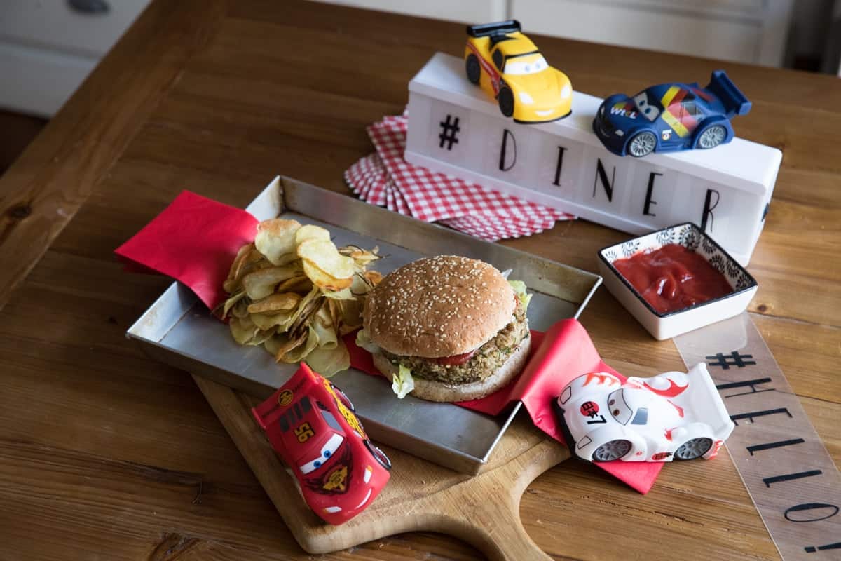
Question: how about the pile of potato chips at pixel (x=298, y=294), is it farther than 40 cm from the camera
Format: JSON
Answer: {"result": true}

Question: how about the red paper napkin at pixel (x=216, y=245), is it farther than 69 cm from the camera
Format: JSON
Answer: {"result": true}

Question: how about the gingham napkin at pixel (x=441, y=191), is it farther than 60 cm from the camera
Format: JSON
Answer: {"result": true}

